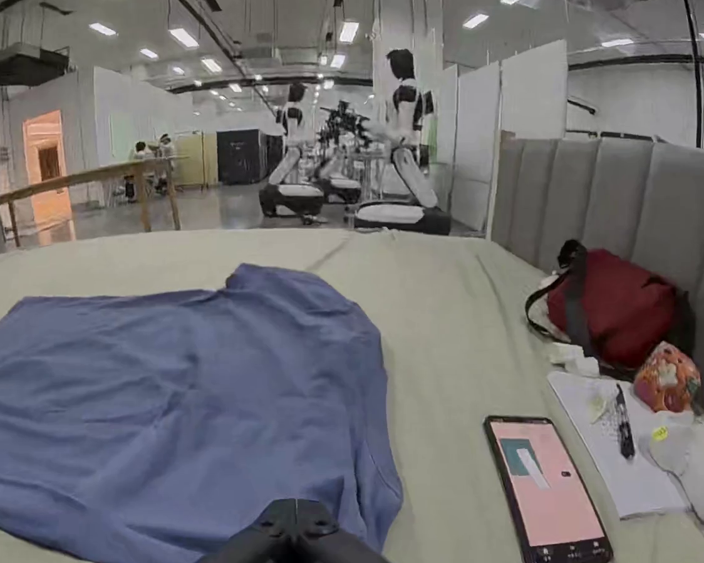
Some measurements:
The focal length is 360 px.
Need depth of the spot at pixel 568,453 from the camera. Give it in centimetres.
26.7
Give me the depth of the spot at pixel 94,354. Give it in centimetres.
35.8
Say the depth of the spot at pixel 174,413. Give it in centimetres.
27.7
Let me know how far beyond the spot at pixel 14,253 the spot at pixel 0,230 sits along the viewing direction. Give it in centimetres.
100.0
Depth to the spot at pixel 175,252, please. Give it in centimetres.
84.3
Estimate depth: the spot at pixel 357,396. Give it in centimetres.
33.2
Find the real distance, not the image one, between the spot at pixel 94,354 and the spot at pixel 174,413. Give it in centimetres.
18.3
